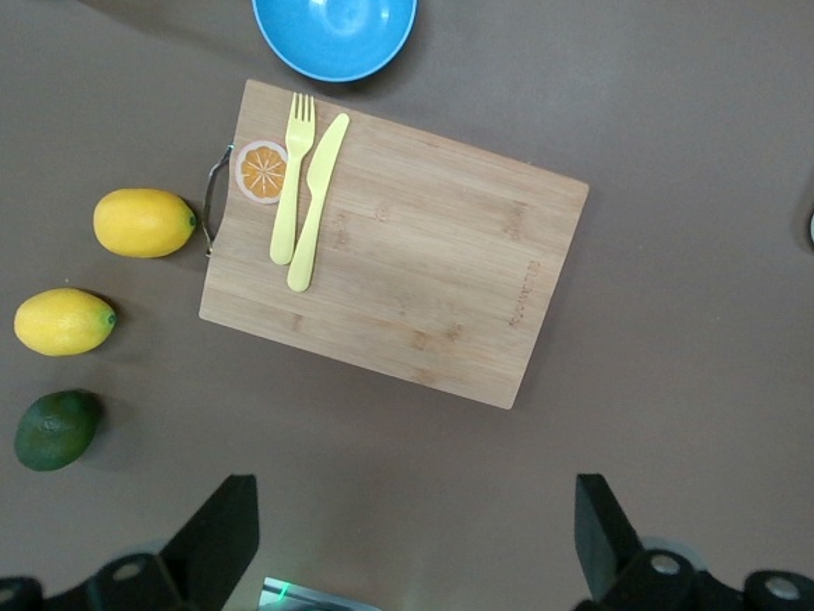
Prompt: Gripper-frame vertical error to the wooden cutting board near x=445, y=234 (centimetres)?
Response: up by 7.6 cm

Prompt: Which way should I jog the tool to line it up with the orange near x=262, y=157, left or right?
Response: left

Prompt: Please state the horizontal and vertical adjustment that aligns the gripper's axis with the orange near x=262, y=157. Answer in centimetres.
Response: left by 16.6 cm, up by 14.7 cm

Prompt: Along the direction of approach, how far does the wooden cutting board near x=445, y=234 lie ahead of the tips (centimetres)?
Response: 35.9 cm

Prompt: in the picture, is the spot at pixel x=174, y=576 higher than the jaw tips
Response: no

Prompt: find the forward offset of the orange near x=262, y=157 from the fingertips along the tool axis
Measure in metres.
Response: 0.351 m

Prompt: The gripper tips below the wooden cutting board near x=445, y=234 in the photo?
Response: yes

